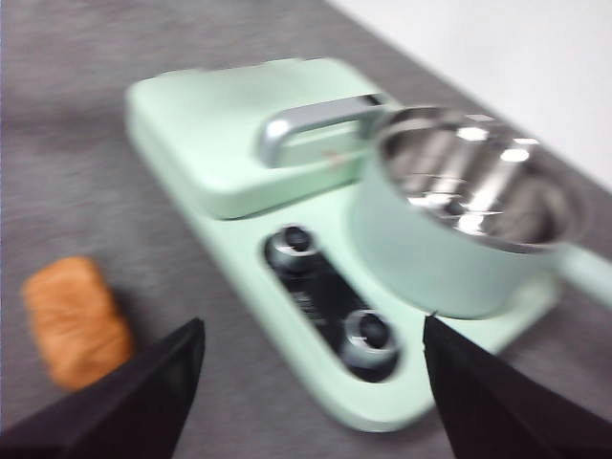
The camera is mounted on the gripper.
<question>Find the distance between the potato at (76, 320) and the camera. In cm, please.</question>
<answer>27</answer>
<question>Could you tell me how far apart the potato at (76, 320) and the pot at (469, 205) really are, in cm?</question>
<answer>31</answer>
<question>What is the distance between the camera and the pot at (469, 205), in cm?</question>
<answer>37</answer>
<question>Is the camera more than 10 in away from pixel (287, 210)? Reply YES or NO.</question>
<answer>YES</answer>
